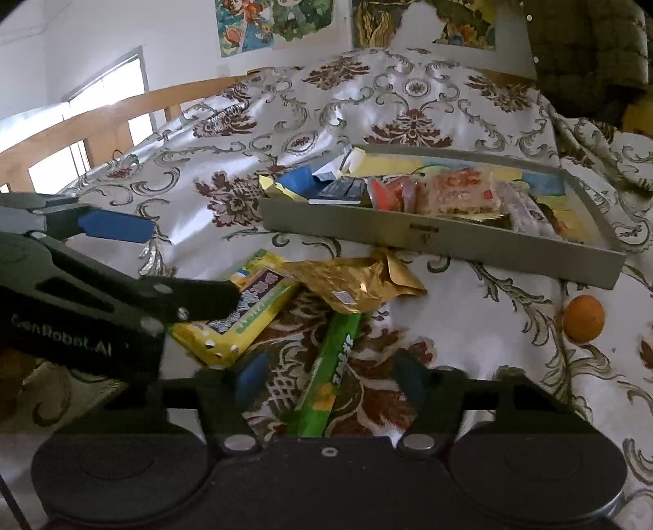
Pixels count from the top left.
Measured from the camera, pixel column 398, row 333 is 19.6 centimeters away.
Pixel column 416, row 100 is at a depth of 53.2 centimeters.
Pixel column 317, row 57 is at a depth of 91.7 centimeters.
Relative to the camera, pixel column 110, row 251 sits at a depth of 23.6 centimeters.
